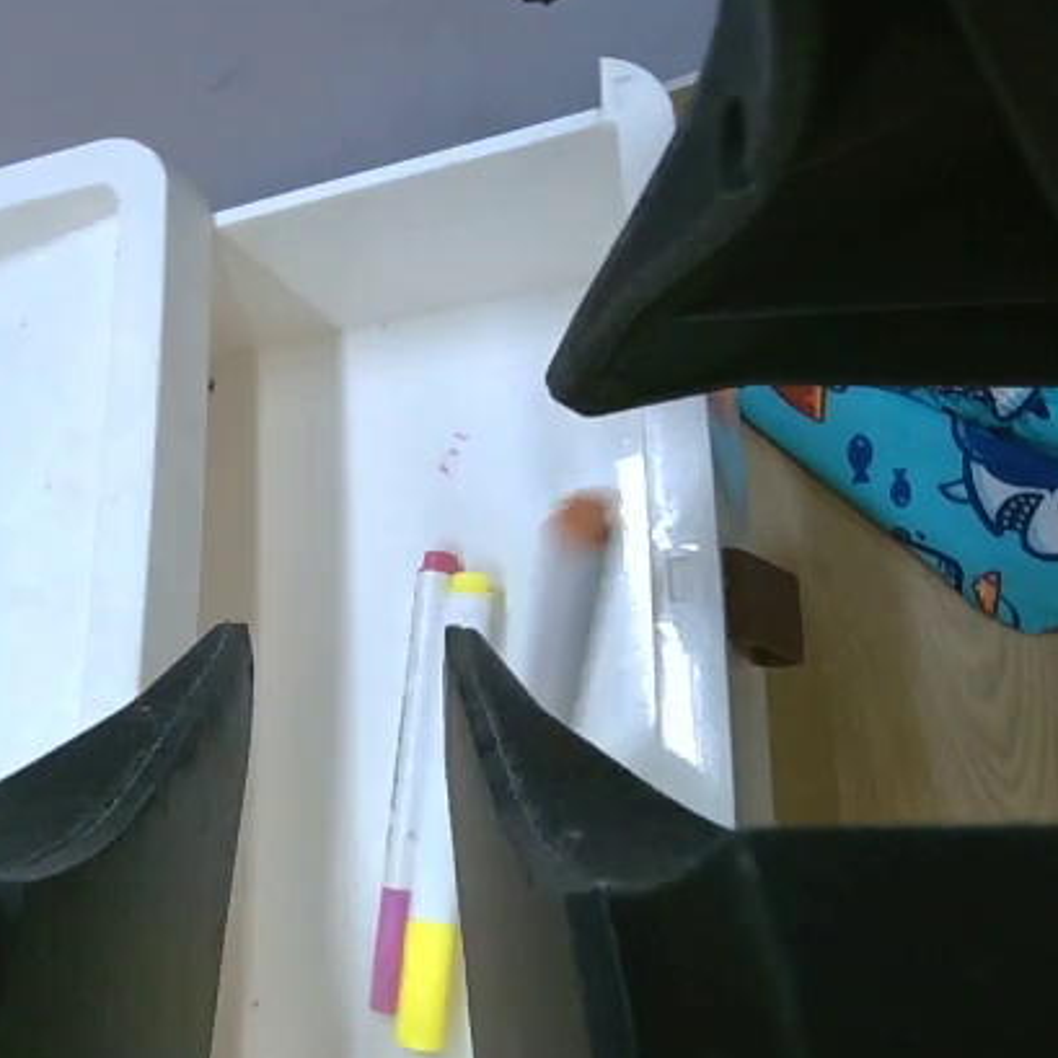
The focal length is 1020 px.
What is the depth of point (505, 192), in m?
0.270
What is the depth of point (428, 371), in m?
0.322
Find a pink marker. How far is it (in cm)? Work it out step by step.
Position in the image: (425, 691)
Endpoints: (387, 1013), (440, 551)
Span in pixels = √((440 - 387)² + (1013 - 551)²) = 465 px
Physical span ≈ 12.3 cm
Distance = focal length · physical span / span in pixels = 1020 · 12.3 / 465 = 27.0 cm
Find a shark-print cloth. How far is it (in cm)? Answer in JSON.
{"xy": [1051, 503], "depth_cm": 34.9}
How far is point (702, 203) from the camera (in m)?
0.107
